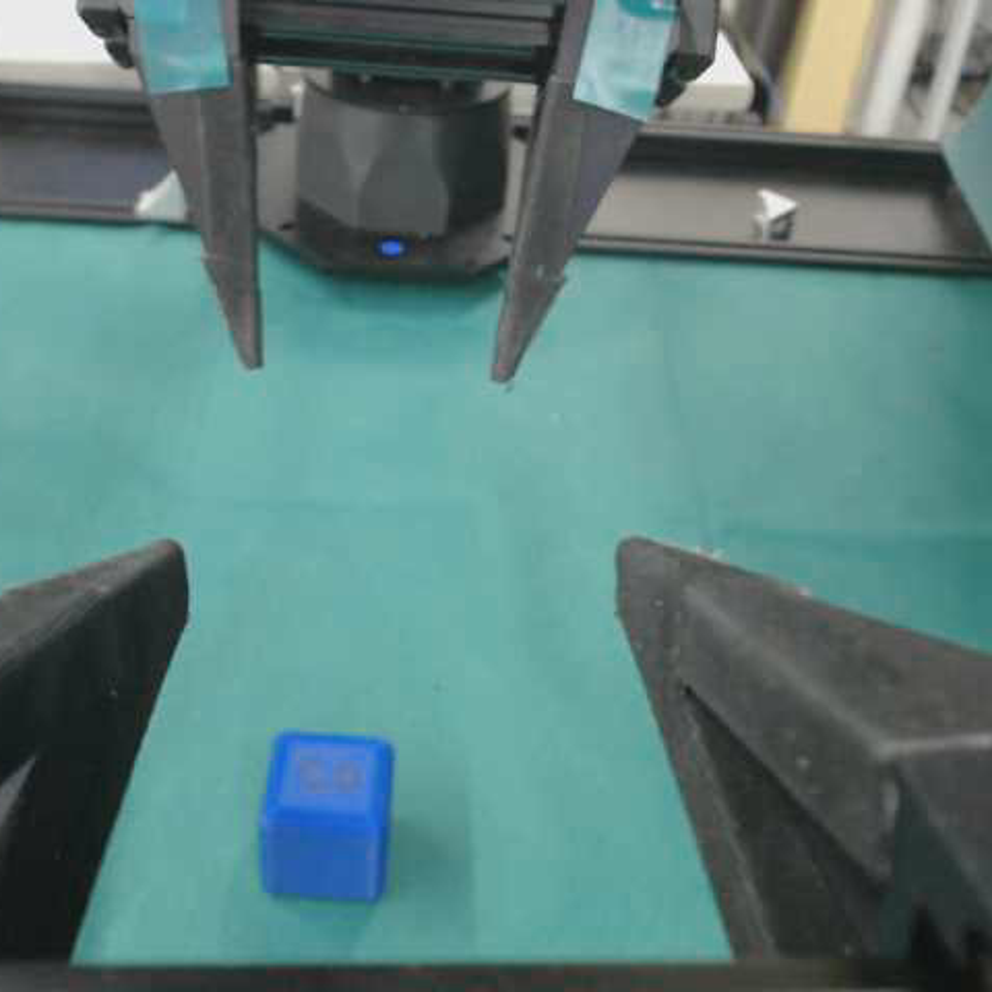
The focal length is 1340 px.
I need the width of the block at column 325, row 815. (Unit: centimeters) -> 4 centimetres
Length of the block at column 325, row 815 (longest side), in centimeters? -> 5 centimetres
